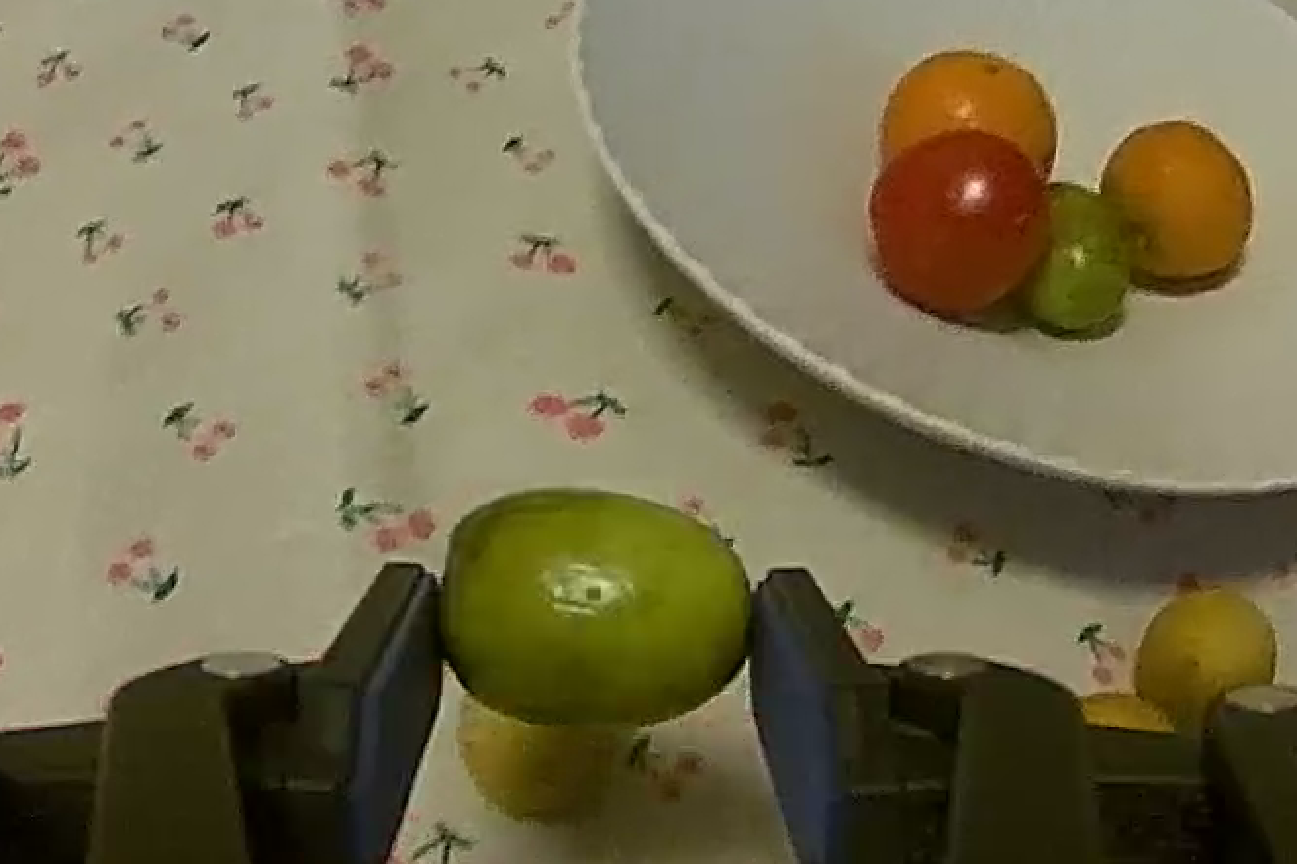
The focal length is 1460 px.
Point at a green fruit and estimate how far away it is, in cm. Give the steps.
Location: (596, 608)
Edge pixels: (576, 733), (611, 493)
Apparent span = sqrt((611 - 576)^2 + (733 - 493)^2) = 243 px
Real span ≈ 2.6 cm
Depth = focal length * real span / apparent span = 1460 * 2.6 / 243 = 15.6 cm
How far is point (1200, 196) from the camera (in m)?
0.31
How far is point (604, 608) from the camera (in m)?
0.14
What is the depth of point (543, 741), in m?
0.21
